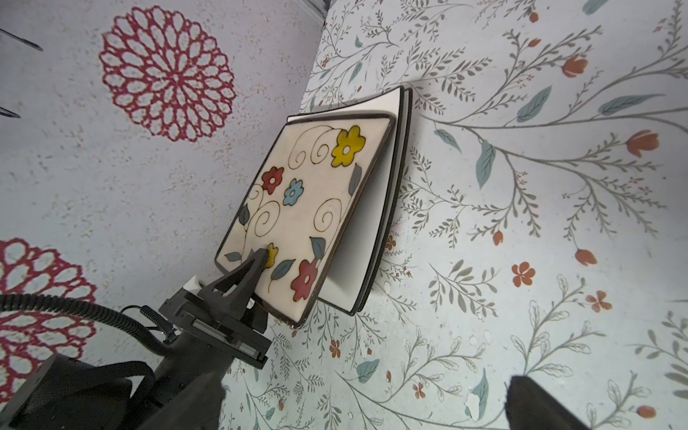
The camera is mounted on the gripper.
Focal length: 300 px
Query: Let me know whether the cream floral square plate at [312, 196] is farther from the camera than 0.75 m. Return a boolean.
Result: false
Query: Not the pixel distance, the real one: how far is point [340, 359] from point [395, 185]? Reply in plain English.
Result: Going straight from point [340, 359] to point [395, 185] covers 0.182 m.
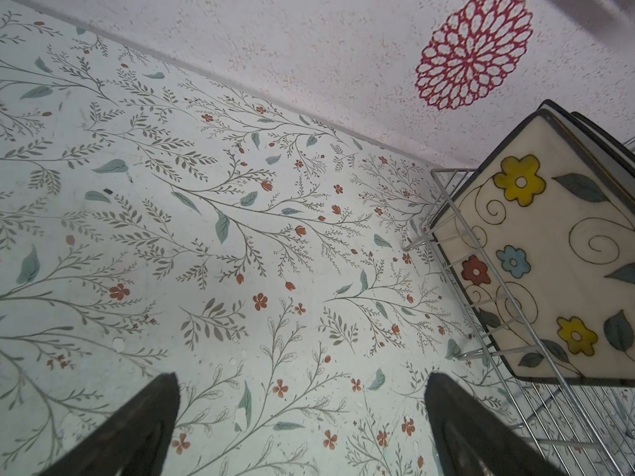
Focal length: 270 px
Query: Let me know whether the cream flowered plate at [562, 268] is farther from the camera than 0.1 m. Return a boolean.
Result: true
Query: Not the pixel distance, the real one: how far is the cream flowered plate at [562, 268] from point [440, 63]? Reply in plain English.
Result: Going straight from the cream flowered plate at [562, 268] to point [440, 63] covers 0.369 m.
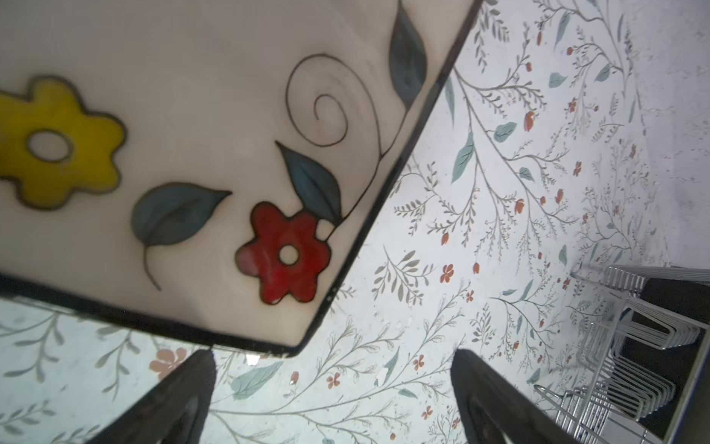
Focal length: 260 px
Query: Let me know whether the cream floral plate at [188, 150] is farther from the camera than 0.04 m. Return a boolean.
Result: true
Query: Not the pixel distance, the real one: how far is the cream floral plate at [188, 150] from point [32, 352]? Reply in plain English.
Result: Going straight from the cream floral plate at [188, 150] to point [32, 352] covers 0.113 m.
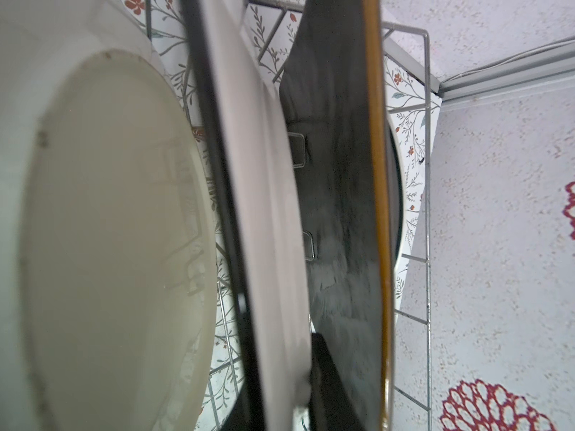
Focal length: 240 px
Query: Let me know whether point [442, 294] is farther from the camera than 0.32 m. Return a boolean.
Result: true
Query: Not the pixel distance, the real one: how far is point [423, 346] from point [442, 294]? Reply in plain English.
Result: Going straight from point [423, 346] to point [442, 294] covers 0.102 m.
